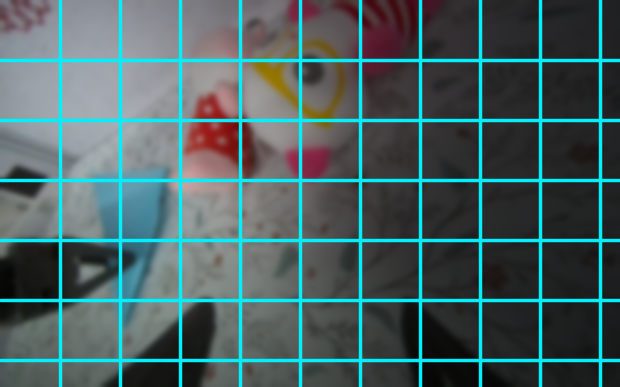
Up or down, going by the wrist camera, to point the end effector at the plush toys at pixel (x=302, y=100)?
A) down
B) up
B
